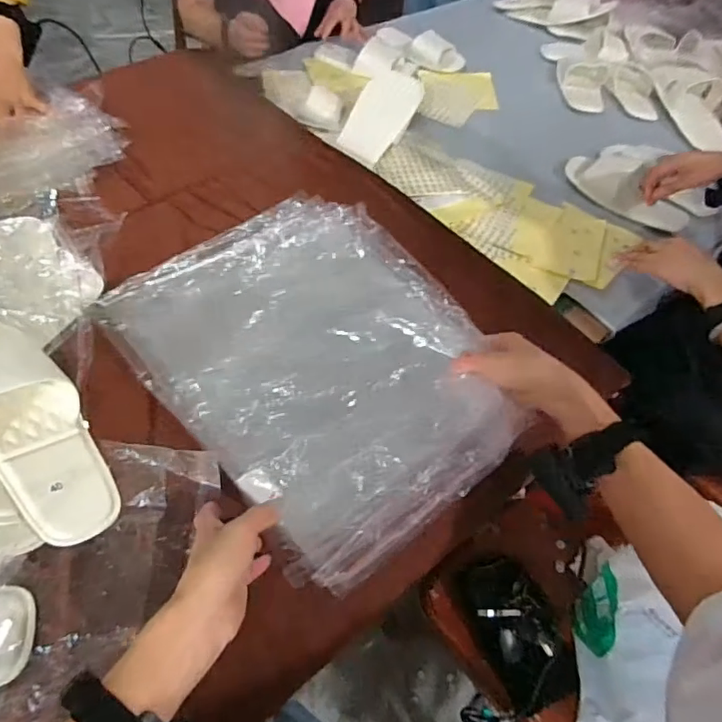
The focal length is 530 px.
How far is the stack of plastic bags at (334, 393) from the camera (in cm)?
57.7
